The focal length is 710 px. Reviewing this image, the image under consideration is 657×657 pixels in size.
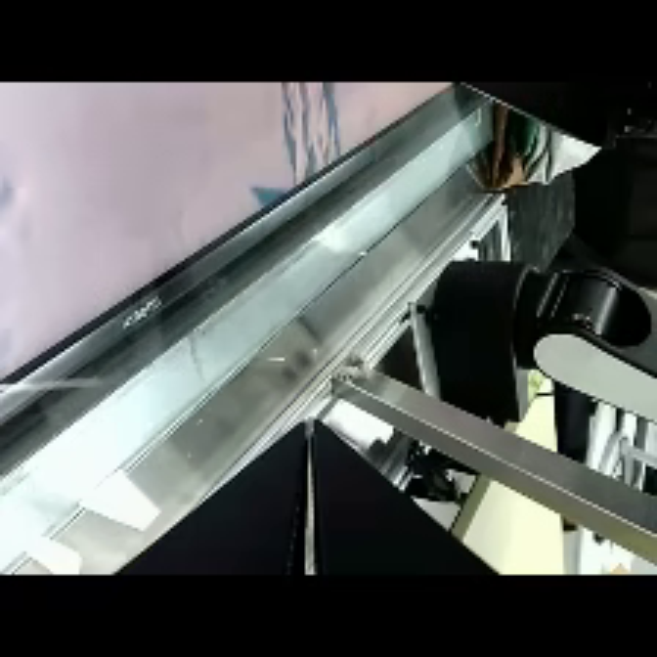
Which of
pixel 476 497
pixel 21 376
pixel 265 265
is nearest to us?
pixel 21 376

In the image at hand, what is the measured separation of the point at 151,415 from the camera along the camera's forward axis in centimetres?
37.6

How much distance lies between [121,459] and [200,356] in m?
0.075

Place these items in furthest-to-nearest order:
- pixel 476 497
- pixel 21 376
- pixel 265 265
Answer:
1. pixel 476 497
2. pixel 265 265
3. pixel 21 376

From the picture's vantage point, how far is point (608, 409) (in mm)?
1469

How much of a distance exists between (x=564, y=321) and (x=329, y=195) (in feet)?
0.655

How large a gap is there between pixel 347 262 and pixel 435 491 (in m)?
0.233

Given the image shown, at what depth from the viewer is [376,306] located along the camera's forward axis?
560 mm

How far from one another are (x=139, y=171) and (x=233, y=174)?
7.5 centimetres

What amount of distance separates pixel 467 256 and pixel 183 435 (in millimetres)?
365

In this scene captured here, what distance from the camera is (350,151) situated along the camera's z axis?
530 mm

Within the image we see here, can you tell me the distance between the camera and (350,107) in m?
0.523

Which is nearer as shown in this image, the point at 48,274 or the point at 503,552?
the point at 48,274

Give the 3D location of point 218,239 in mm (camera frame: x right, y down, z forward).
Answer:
(-52, -60, 419)

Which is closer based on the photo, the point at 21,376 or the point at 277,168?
the point at 21,376

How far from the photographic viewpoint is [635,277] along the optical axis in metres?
1.471

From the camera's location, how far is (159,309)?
38.2 centimetres

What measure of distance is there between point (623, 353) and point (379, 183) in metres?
0.223

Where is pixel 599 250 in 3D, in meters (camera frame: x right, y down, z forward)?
(0.624, -0.189, 1.497)

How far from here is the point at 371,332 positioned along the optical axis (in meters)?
0.534

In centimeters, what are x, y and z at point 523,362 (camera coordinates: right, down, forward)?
(17.7, 1.9, 57.3)

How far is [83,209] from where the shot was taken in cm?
33.6
